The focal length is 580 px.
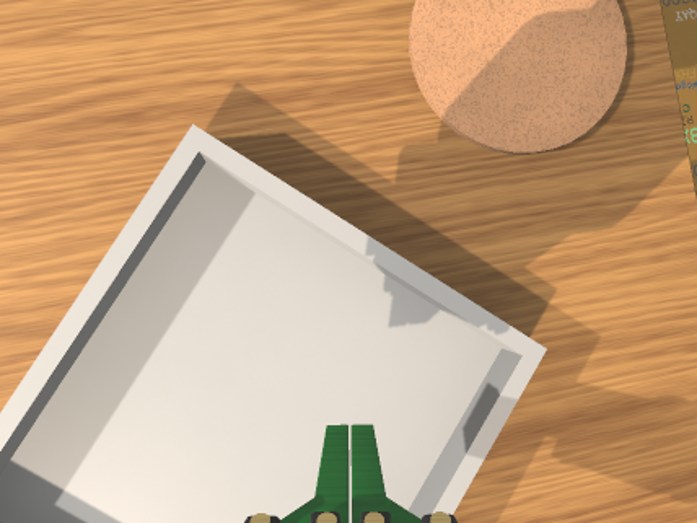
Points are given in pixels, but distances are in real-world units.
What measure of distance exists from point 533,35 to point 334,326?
5.53 inches

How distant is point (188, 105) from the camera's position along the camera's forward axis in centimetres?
21.6

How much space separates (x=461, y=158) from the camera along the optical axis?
0.229 meters

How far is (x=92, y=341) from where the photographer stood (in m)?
0.208

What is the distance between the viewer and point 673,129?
9.43 inches

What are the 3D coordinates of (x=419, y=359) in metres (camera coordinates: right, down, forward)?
(0.027, 0.038, 0.222)

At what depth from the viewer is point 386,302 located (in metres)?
0.221

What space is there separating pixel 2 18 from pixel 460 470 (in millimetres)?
232

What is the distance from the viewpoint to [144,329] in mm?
210

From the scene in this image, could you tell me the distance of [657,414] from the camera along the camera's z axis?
0.237 meters

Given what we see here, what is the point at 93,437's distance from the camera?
0.208 meters

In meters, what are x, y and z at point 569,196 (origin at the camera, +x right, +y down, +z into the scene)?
(0.090, -0.027, 0.234)
